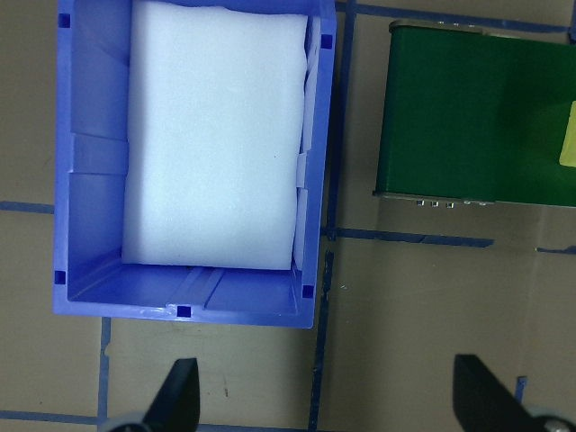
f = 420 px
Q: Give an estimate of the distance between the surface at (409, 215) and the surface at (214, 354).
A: Around 267 mm.
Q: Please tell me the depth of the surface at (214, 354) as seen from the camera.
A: Around 469 mm.
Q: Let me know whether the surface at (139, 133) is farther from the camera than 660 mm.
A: nope
